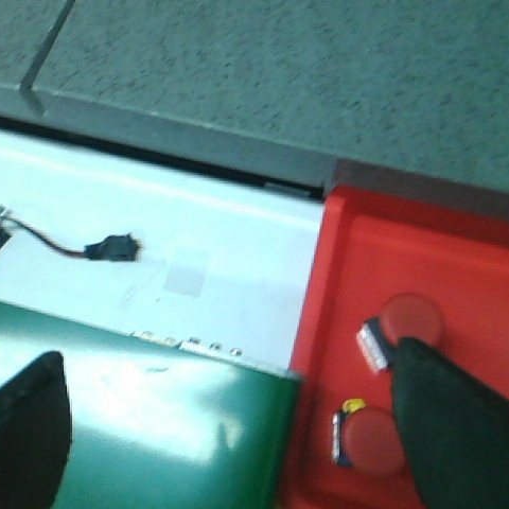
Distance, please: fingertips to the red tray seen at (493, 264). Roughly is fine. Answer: Looks like 35 centimeters.
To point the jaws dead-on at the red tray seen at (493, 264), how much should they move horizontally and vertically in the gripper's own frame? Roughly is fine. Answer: The gripper should go 20 centimeters right and 9 centimeters down.
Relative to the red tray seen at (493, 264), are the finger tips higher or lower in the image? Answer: In the image, the finger tips appear lower than the red tray seen at (493, 264).
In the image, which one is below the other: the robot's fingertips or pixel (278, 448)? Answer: In the image, pixel (278, 448) is below the robot's fingertips.
